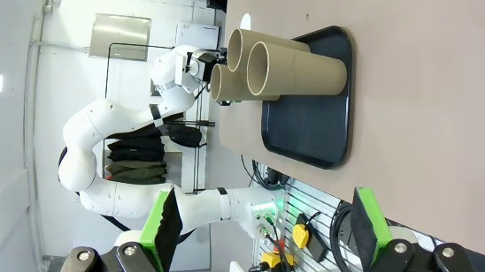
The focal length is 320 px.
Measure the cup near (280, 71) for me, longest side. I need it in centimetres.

About 17.1 cm.

